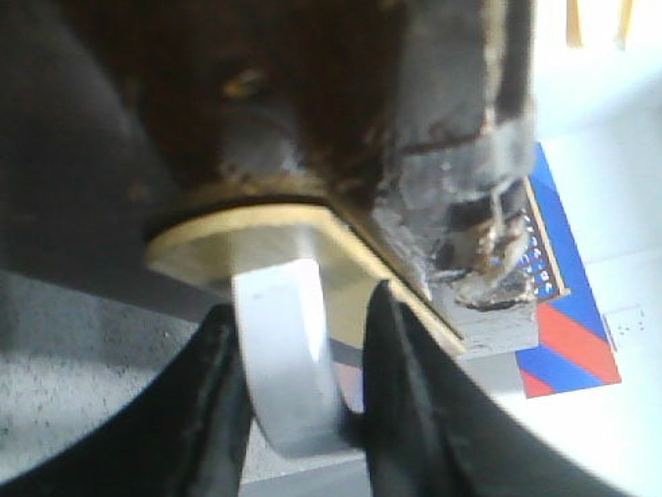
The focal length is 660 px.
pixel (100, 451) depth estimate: 7 centimetres
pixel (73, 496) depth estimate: 7 centimetres
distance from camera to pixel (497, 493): 7 centimetres
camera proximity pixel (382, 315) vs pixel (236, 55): Pixel (236, 55)
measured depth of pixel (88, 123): 7 centimetres
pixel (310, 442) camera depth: 11 centimetres
